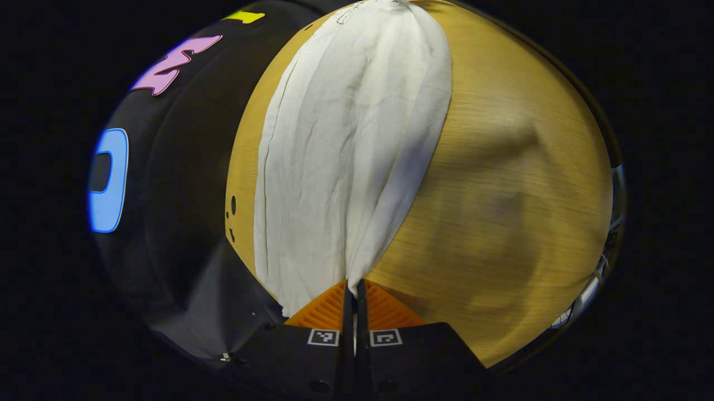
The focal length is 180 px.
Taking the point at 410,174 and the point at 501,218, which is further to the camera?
the point at 410,174

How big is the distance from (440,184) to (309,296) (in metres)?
0.188

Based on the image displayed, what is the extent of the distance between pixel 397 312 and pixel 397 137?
0.134 meters

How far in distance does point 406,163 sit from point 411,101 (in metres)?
0.057

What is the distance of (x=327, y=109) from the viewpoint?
0.159 metres

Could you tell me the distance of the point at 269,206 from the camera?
245mm

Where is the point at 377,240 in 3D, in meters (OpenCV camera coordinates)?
(0.015, 0.031, 0.128)

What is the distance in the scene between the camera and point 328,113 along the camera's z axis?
15.9 centimetres

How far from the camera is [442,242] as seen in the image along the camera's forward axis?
10.4 centimetres

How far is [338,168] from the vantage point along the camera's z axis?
0.501 feet

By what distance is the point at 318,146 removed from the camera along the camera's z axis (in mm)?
169

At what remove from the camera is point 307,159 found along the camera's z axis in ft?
0.595

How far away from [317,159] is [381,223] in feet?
0.322

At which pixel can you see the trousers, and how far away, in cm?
(345, 144), 14.9 cm

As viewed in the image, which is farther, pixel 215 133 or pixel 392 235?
pixel 215 133

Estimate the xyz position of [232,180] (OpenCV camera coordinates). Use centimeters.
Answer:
(-36.3, -7.7, 43.0)

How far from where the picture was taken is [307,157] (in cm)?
18.1

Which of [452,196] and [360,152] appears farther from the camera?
[360,152]
